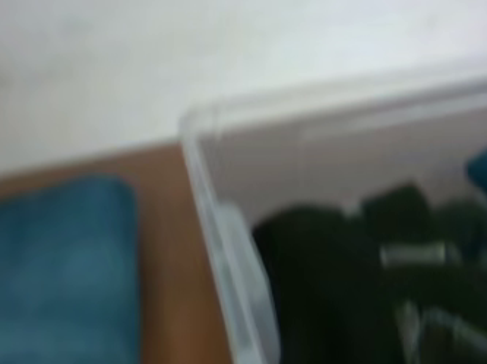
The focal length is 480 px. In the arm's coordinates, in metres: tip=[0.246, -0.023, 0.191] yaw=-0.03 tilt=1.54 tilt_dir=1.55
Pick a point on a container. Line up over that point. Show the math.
Container: at (322, 145)
Where the gripper would land: below the picture
Error right in the picture ~ 0.097 m
Error up in the picture ~ 0.295 m
Picture right, in the arm's axes = (cos(yaw), sin(yaw)) = (cos(-0.03), sin(-0.03)) = (1.000, -0.030)
Picture up, in the arm's axes = (-sin(yaw), cos(yaw)) = (0.030, 1.000)
Move = error right * picture right + error up * picture up = 0.097 * (1.000, -0.030) + 0.295 * (0.030, 1.000) = (0.106, 0.292) m
New position = tip + move = (0.246, -0.023) + (0.106, 0.292) = (0.352, 0.269) m
Distance to move = sqrt(0.106**2 + 0.292**2) = 0.311 m
Lined up already (within 0.02 m)? 0.311 >= 0.02, so no
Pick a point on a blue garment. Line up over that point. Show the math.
Blue garment: at (29, 274)
Where the gripper would land: below the picture
Error right in the picture ~ -0.147 m
Error up in the picture ~ 0.220 m
Picture right, in the arm's axes = (cos(yaw), sin(yaw)) = (cos(-0.03), sin(-0.03)) = (1.000, -0.030)
Picture up, in the arm's axes = (-sin(yaw), cos(yaw)) = (0.030, 1.000)
Move = error right * picture right + error up * picture up = -0.147 * (1.000, -0.030) + 0.220 * (0.030, 1.000) = (-0.140, 0.224) m
New position = tip + move = (0.246, -0.023) + (-0.140, 0.224) = (0.106, 0.201) m
Distance to move = sqrt((-0.140)**2 + 0.224**2) = 0.264 m
Lined up already (within 0.02 m)? 0.264 >= 0.02, so no
